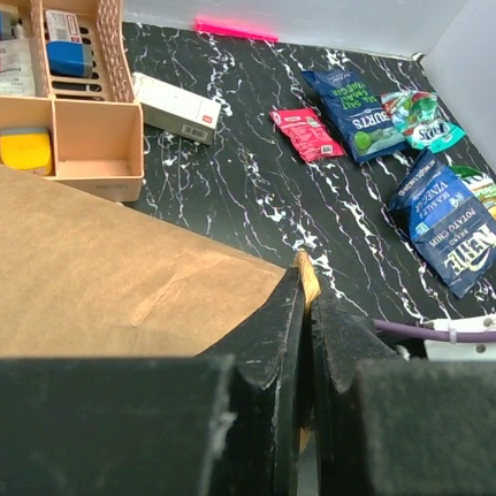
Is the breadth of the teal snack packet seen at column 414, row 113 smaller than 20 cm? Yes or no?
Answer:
Yes
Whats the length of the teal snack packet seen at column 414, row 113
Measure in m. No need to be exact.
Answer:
Approximately 0.14 m.
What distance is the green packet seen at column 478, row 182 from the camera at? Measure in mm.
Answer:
Its depth is about 758 mm.
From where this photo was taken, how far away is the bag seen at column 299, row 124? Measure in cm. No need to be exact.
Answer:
That's 71 cm.
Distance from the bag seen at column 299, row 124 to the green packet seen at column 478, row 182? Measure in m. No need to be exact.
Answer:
Looks like 0.31 m.
